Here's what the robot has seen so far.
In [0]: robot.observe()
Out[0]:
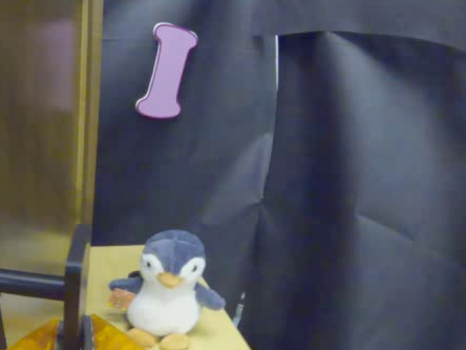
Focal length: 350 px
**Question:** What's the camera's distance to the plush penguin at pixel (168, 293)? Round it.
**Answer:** approx. 47 cm

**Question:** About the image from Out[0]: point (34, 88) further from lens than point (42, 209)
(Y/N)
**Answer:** N

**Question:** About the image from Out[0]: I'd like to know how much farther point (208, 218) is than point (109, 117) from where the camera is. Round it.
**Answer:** approx. 27 cm

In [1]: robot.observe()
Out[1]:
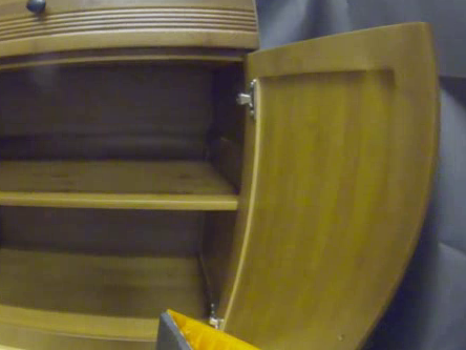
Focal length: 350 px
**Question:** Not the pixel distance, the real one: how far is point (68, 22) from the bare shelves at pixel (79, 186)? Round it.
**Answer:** approx. 29 cm

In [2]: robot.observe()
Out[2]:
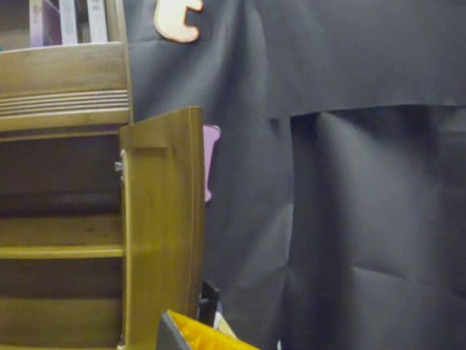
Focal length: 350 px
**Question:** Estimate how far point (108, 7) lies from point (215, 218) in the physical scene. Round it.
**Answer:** approx. 83 cm

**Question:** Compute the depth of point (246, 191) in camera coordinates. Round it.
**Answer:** approx. 123 cm

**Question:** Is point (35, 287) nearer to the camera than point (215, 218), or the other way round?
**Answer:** point (35, 287)

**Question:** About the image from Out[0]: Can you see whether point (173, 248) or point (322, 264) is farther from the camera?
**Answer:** point (322, 264)

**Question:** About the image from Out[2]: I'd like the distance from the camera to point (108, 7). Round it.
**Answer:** approx. 64 cm

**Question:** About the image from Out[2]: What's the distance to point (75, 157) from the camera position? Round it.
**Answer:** approx. 82 cm

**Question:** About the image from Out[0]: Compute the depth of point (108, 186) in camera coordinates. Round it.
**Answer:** approx. 87 cm

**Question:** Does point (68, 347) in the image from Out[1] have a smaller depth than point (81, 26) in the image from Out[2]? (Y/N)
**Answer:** Y

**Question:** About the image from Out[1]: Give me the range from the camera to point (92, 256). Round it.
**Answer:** approx. 78 cm

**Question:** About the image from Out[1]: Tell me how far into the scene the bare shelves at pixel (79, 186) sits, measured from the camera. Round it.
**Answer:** approx. 49 cm

